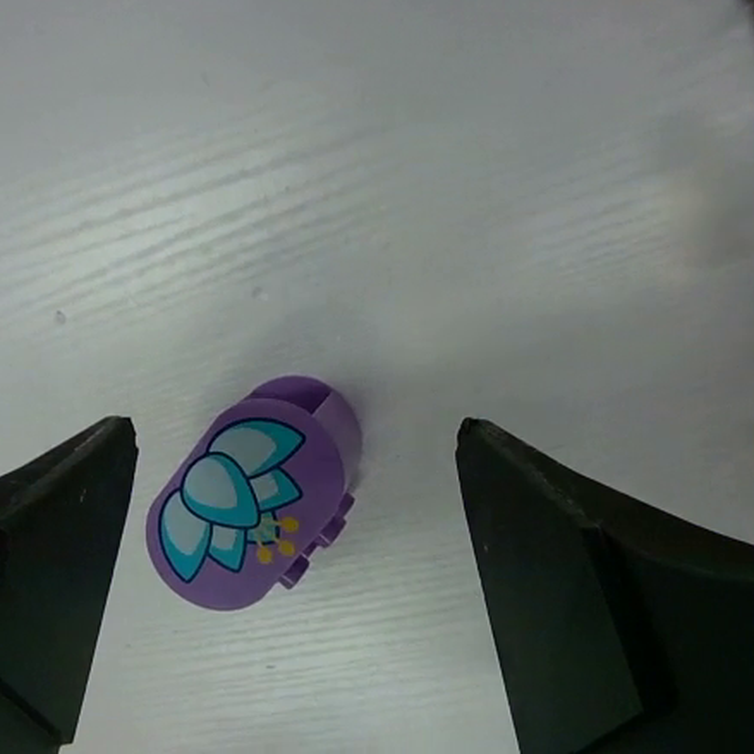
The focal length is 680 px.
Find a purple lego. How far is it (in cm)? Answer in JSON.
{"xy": [258, 497], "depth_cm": 17.2}
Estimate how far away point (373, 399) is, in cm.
19.6
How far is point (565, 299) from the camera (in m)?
0.180
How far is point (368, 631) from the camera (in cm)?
20.5
